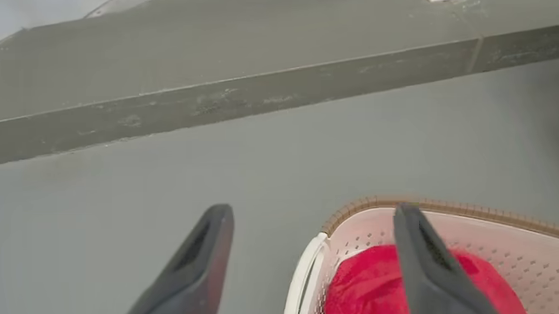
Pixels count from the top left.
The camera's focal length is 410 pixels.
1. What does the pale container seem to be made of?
Perforated plastic
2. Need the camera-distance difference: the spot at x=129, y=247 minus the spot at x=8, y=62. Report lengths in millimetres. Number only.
-152
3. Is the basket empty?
No, there is something red inside it.
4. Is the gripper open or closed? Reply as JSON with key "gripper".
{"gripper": "open"}
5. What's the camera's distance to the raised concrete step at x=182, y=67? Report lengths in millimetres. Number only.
628
